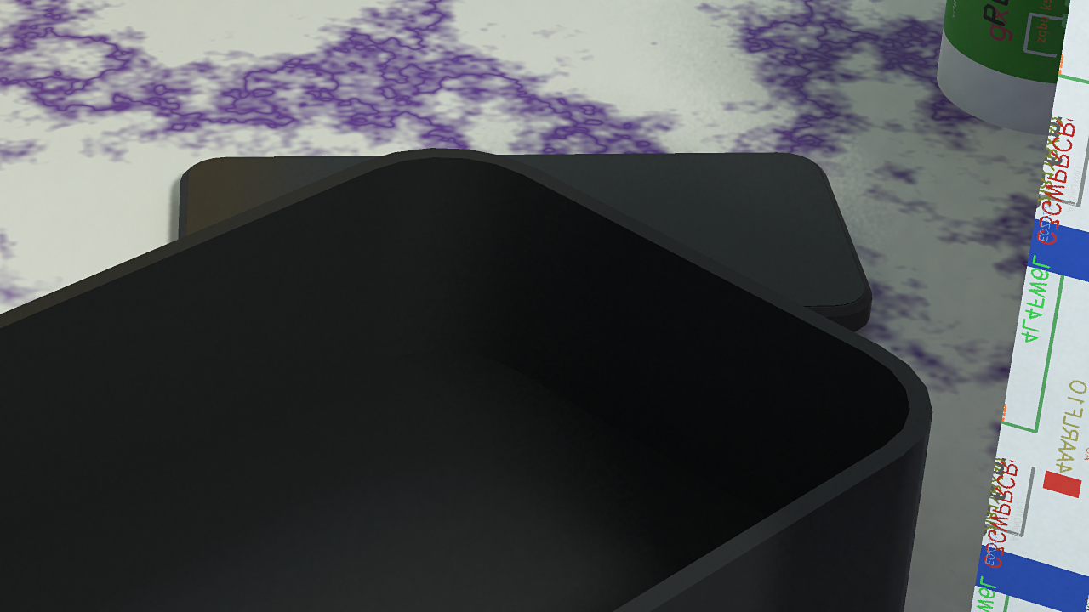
real distance point (709,604) to point (675,569): 3.0 inches
point (709,604) depth: 17.2 inches
distance from point (286,230) to point (453,234): 1.7 inches
lens-to-point (453,234) distance: 22.1 inches
point (286,230) depth (from camera): 21.0 inches
depth at point (704,365): 20.7 inches
sensor-to-point (379,244) distance: 21.9 inches
